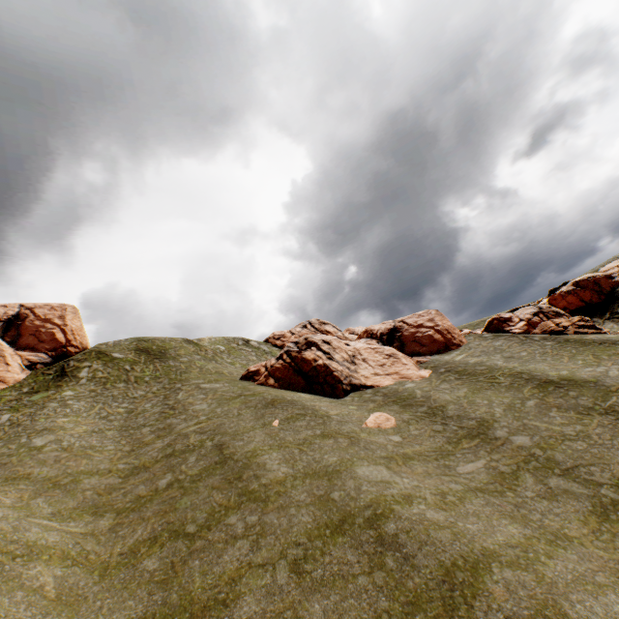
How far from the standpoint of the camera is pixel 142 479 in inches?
661

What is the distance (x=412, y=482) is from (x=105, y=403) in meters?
27.0

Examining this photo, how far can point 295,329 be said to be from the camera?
5744 cm

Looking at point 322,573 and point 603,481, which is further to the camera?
point 603,481

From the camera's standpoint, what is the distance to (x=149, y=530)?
13023 mm

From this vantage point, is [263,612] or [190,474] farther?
[190,474]

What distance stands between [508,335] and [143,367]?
40.4m

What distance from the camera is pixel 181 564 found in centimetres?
1118

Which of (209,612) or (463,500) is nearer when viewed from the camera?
(209,612)

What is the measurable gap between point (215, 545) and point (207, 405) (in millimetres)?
14922

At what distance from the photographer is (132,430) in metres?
23.3

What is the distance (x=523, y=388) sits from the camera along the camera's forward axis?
21781mm

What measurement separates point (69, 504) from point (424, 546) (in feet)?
52.7

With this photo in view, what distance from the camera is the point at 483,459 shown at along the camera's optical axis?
15883 millimetres

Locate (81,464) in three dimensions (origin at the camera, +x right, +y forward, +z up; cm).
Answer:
(-1340, 1820, -913)

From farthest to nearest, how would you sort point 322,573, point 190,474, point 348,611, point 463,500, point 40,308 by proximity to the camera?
point 40,308 → point 190,474 → point 463,500 → point 322,573 → point 348,611

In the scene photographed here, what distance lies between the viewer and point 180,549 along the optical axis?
38.7 feet

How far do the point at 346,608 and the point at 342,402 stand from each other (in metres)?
16.9

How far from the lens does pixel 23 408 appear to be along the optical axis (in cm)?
2672

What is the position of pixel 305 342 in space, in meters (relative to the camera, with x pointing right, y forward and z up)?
(-0.48, 33.88, -3.65)

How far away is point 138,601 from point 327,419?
13357 millimetres

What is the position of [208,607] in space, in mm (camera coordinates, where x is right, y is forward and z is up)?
(-3100, 9492, -9151)

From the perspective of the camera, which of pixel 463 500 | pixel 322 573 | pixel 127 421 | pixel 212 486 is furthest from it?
pixel 127 421
